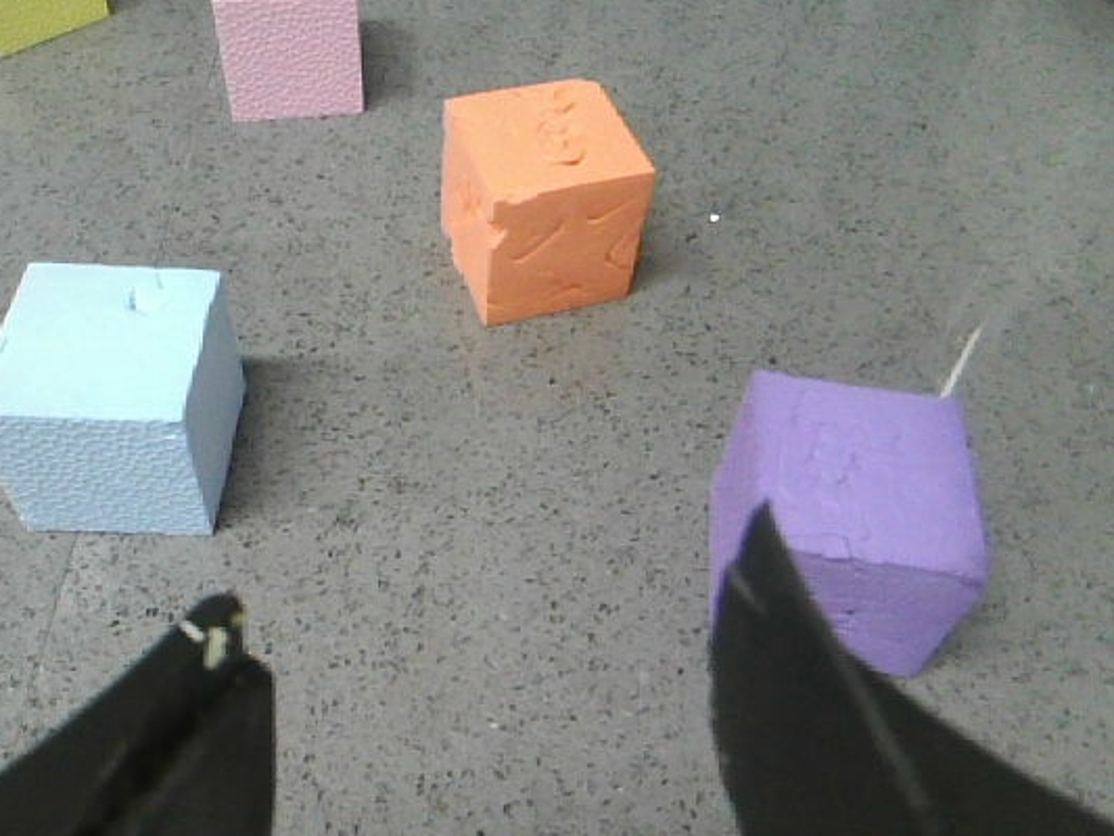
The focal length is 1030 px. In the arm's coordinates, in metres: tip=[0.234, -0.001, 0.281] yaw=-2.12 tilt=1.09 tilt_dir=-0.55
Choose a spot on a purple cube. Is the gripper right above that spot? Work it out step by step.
Purple cube: at (862, 471)
Spot straight below the gripper: below the image
Gap right in the image ~ 0.101 m
Gap up in the image ~ 0.112 m
Image right, in the arm's axes = (cos(yaw), sin(yaw)) = (cos(-2.12), sin(-2.12)) = (-0.522, -0.853)
Image up, in the arm's axes = (-sin(yaw), cos(yaw)) = (0.853, -0.522)
Move = gap right * image right + gap up * image up = 0.101 * (-0.522, -0.853) + 0.112 * (0.853, -0.522) = (0.043, -0.145) m
Goal = tip + move = (0.234, -0.001) + (0.043, -0.145) = (0.277, -0.146) m
Distance to move = sqrt(0.043**2 + (-0.145)**2) = 0.151 m
Lined up (within 0.02 m)? 0.151 >= 0.02, so no
